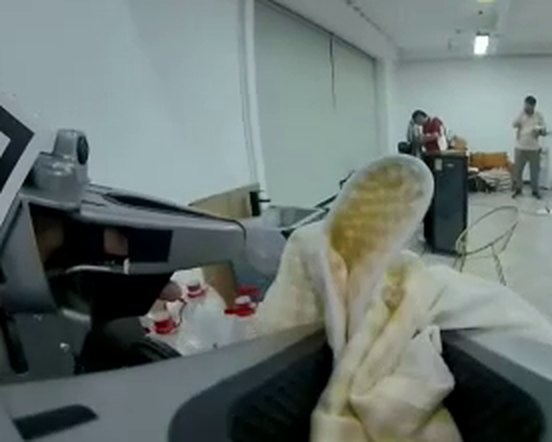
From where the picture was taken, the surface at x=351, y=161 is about 4.39m away.
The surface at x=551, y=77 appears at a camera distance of 3.43m.
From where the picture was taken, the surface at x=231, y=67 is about 2.05m away.
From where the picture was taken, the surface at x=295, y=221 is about 2.29m away.
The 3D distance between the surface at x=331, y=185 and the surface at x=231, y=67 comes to 2.22m.
